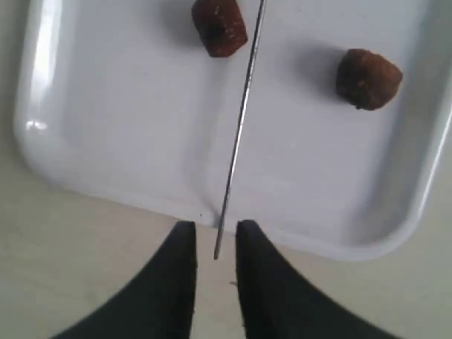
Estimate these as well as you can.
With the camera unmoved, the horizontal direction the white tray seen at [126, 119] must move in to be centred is right.
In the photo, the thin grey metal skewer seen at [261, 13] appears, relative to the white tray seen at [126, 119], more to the right.
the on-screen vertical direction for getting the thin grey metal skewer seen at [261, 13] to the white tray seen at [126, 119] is down
